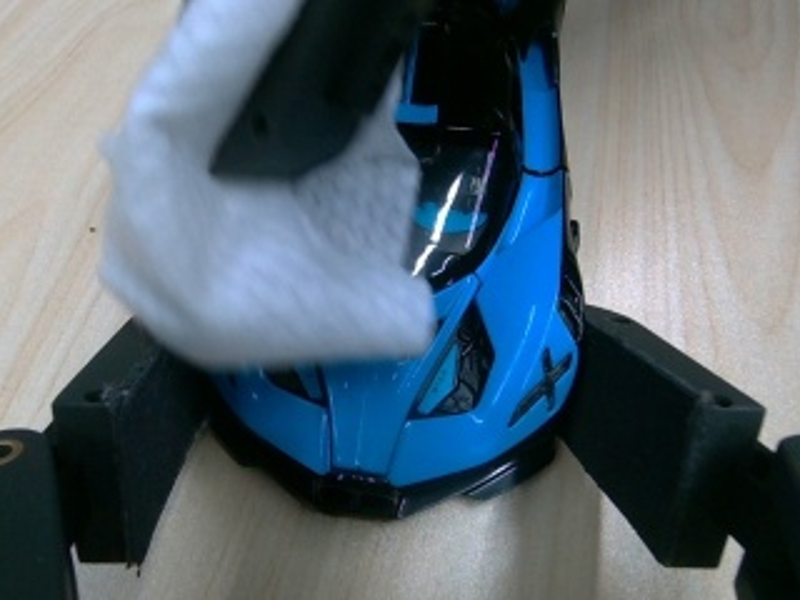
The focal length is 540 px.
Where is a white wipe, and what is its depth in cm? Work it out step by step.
Pixel: (251, 268)
Edges: (116, 189), (418, 172)
Size in pixels = √((418 - 116)² + (189 - 172)²) = 302 px
Physical size ≈ 3.9 cm
Depth = focal length · physical size / size in pixels = 540 · 3.9 / 302 = 7.0 cm
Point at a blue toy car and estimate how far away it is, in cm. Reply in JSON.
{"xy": [383, 436], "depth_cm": 7.9}
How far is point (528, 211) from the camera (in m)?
0.09
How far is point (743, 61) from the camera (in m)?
0.15
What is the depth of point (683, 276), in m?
0.12
